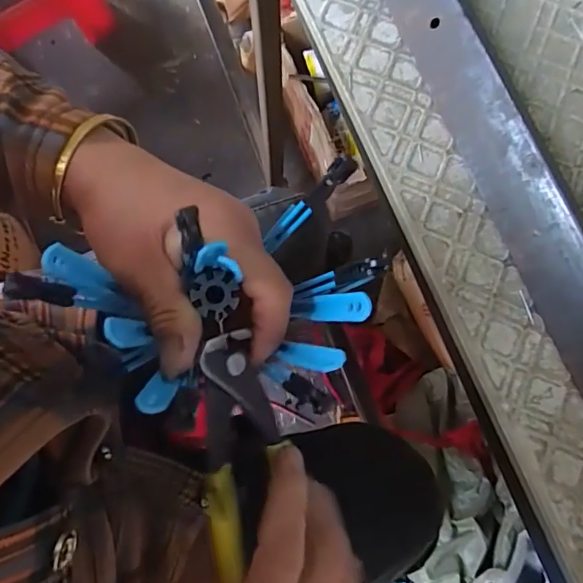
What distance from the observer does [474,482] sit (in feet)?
2.735

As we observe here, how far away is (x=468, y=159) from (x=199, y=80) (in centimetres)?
106.1

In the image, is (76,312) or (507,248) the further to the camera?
(76,312)

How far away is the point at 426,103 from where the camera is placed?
28.9 cm

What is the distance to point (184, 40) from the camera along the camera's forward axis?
3.722 ft

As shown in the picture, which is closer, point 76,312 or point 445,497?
point 76,312

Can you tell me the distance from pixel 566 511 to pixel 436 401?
2.245ft

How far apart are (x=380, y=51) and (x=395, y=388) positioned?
75.1 centimetres

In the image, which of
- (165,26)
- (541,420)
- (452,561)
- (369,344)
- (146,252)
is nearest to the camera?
(146,252)

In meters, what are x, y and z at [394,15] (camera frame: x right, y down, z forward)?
(0.063, -0.168, 0.300)

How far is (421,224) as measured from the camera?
27.3cm

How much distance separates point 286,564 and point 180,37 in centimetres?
120.4

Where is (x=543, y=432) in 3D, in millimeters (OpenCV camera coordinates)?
(129, 73, 250)

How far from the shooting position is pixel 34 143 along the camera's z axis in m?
0.228

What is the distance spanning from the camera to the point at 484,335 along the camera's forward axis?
260mm

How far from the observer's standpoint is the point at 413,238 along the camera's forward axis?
0.271 metres

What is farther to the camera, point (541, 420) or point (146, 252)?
point (541, 420)

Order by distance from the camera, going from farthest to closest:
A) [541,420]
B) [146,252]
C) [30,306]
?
[30,306]
[541,420]
[146,252]

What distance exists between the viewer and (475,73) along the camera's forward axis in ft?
0.893

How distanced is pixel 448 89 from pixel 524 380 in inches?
6.63

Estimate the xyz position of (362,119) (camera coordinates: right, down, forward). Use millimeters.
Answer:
(42, -100, 288)

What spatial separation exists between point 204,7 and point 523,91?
1025mm

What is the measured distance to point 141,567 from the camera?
0.330m
